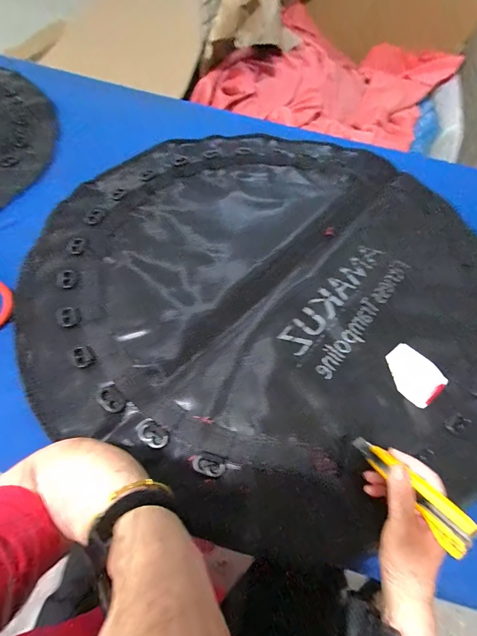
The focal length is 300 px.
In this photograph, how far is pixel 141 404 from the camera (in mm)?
422

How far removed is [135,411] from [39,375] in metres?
0.141

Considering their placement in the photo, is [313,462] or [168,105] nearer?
[313,462]

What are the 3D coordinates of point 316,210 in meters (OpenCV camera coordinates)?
(0.180, -0.240, 0.703)

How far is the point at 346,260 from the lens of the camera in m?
0.600

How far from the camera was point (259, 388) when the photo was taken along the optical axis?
44.0 cm

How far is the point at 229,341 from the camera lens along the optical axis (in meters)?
0.485

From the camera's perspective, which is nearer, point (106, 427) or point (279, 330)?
point (106, 427)

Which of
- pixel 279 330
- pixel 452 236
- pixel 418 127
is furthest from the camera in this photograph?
pixel 418 127

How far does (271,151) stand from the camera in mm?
835

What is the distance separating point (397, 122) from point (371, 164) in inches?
35.77

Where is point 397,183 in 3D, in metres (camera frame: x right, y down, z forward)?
(0.388, -0.320, 0.741)

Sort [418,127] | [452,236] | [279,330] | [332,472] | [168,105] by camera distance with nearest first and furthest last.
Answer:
[332,472]
[279,330]
[452,236]
[168,105]
[418,127]

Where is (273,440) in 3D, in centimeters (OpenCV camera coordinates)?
(4.8, 16.7, 39.5)

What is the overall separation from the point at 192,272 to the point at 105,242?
182 mm

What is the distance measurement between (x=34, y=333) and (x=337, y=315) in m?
0.481

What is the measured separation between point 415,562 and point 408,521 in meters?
0.039

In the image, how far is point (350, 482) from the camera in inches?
14.69

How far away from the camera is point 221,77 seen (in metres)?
1.387

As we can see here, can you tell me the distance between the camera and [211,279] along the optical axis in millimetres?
560

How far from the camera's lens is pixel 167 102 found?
102.3 cm

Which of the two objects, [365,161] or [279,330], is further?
[365,161]

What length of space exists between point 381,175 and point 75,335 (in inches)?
30.16
